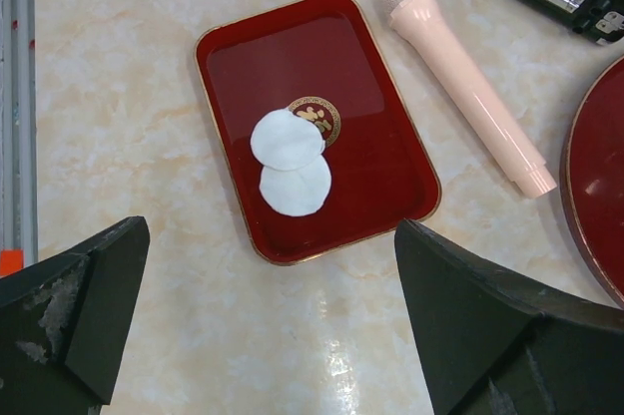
[request] distance camera the round red plate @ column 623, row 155
Measure in mm.
[reply] 374 mm.
[request] how far to the dough @ column 286, row 141 from the fingertips
Measure in mm.
[reply] 251 mm.
[request] How far would the fingers have to move in a straight line to touch the small red tray @ column 291, row 58 (mm)?
[reply] 308 mm.
